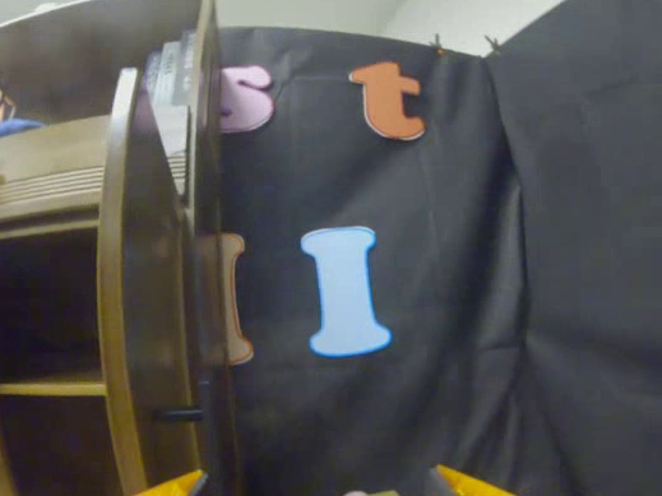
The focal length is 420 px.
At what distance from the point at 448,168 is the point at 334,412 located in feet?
2.384

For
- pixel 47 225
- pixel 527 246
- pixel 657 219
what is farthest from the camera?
pixel 527 246

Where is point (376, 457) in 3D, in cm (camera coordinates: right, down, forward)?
(10.9, 52.8, 80.4)

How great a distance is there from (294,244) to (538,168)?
662 mm

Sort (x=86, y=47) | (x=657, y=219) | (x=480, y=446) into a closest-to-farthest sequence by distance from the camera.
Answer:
(x=657, y=219) → (x=86, y=47) → (x=480, y=446)

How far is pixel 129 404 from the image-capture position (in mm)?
153

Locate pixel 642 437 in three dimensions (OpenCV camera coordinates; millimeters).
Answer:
(627, 387, 549)

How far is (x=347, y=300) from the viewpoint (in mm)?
869

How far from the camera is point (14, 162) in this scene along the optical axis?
1.377 ft

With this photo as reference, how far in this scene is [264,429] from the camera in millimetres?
763

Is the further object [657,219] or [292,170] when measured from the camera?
[292,170]

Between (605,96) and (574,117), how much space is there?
4.53 inches

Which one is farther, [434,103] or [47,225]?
[434,103]

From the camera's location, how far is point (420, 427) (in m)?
0.848

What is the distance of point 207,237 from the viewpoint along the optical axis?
1.821ft

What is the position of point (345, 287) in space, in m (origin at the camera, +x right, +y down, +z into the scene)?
(0.031, 0.096, 0.875)

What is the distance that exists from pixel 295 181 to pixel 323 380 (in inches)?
19.86

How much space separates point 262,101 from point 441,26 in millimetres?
1297

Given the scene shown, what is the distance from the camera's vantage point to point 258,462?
0.741 metres

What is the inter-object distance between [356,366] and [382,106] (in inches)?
29.36

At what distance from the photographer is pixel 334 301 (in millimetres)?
862

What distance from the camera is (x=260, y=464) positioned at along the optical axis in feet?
2.429

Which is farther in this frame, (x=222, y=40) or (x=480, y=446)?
(x=222, y=40)
